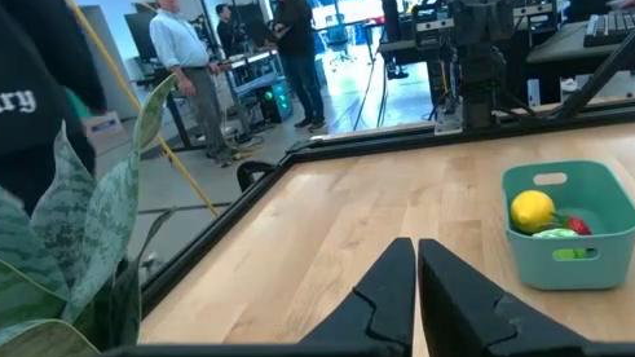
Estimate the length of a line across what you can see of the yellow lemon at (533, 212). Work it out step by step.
True size ≈ 3.9 cm
Edge pixels: (511, 212), (552, 212)
Size in pixels = 552 − 511 = 41 px
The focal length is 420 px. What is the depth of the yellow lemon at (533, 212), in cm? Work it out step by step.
Depth = focal length × true size / size in pixels = 420 × 3.9 / 41 = 40.0 cm
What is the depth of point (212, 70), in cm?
368.9
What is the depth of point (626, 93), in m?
0.787
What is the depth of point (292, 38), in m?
3.547
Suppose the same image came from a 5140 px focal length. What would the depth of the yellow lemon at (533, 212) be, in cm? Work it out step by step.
Depth = focal length × true size / size in pixels = 5140 × 3.9 / 41 = 488.9 cm
